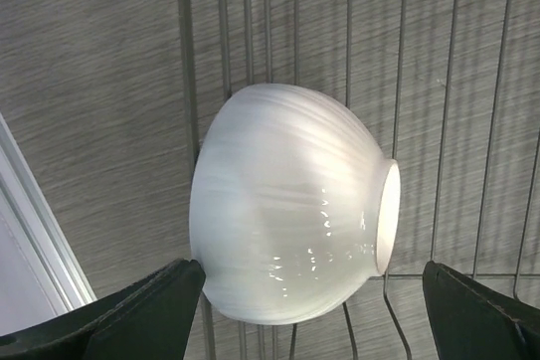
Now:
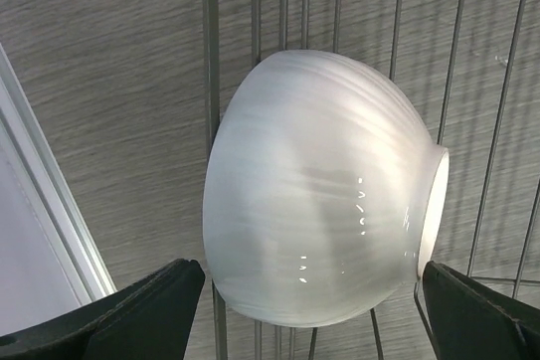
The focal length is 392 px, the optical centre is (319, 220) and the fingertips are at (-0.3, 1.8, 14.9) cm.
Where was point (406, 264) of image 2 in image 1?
[366, 260]
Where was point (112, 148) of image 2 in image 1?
[96, 178]
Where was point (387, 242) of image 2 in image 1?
[349, 242]
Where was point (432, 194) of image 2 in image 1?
[383, 199]
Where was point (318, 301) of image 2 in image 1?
[294, 297]
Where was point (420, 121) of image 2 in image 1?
[371, 139]
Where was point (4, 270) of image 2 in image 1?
out of view
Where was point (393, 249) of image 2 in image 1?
[354, 247]
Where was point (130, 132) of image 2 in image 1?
[113, 162]
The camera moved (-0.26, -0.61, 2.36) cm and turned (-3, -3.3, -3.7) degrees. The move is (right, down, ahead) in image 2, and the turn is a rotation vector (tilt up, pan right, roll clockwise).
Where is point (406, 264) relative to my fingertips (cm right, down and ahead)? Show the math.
Same point in image 1: (366, 260)
Lens distortion: small
With the camera's turn undone = (366, 260) rotated by (3, 3.3, 3.7) degrees = (387, 243)
Shift in y = 243 - 264 = -21 px
Pixels from centre = 243 - 220 = 23 px
Depth = (focal length * move down - pixels from centre * move ahead) / shift = (392 * (-0.61) - 23 * 2.36) / (-21) = (-239.12 - 54.28) / (-21) = -293.4 / (-21) = 14.0 cm
Right of the camera = (x - centre x) * depth / focal length = (406 - 319) * 14.0 / 392 = 3.1 cm
Down from the camera = (y - centre y) * depth / focal length = (264 - 220) * 14.0 / 392 = 1.6 cm
From the fingertips = (right, down, depth) - fingertips = (3.1, 1.6, 14.0) - (-0.3, 1.8, 14.9) = (3.4, -0.2, -0.9) cm
Is that point where the fingertips would close? maybe
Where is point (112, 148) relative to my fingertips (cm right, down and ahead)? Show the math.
Same point in image 1: (96, 178)
Lens distortion: small
With the camera's turn undone = (96, 178) rotated by (3, 3.3, 3.7) degrees = (127, 145)
Shift in x = 127 - 112 = 15 px
Pixels from centre = 127 - 319 = -192 px
Depth = (focal length * move right - pixels from centre * move ahead) / shift = (392 * (-0.26) - (-192) * 2.36) / 15 = (-101.92 - (-453.12)) / 15 = 351.2 / 15 = 23.4 cm
Right of the camera ≈ -12.5 cm
Down from the camera ≈ -4.4 cm
From the fingertips = (right, down, depth) - fingertips = (-12.5, -4.4, 23.4) - (-0.3, 1.8, 14.9) = (-12.2, -6.2, 8.5) cm
Is that point where the fingertips would close? no
